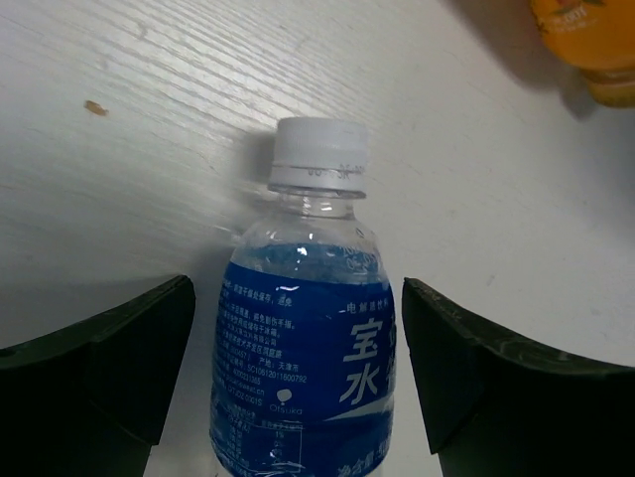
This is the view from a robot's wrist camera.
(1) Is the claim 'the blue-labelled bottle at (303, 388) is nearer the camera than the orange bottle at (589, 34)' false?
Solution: no
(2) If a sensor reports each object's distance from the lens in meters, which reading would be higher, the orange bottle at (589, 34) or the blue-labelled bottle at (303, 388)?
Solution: the orange bottle
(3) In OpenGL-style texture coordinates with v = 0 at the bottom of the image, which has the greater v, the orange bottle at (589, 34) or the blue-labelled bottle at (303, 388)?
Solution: the orange bottle
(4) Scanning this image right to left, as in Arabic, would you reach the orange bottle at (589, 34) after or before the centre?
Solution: before
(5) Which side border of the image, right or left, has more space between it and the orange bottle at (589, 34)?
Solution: left
